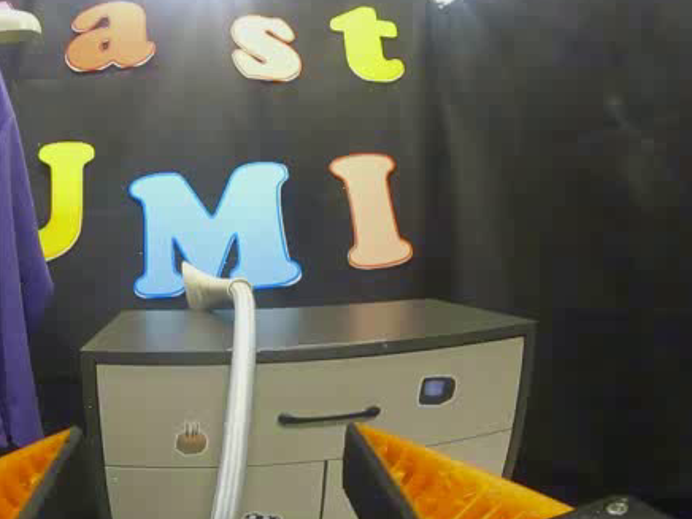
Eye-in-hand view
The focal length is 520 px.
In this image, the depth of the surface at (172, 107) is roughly 1.092 meters.
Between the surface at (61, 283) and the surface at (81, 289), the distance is 0.048 meters.
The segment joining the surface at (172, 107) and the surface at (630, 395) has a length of 1.167 meters.
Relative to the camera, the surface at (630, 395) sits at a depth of 0.782 meters.
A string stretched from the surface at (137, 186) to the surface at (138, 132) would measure 0.151 meters.
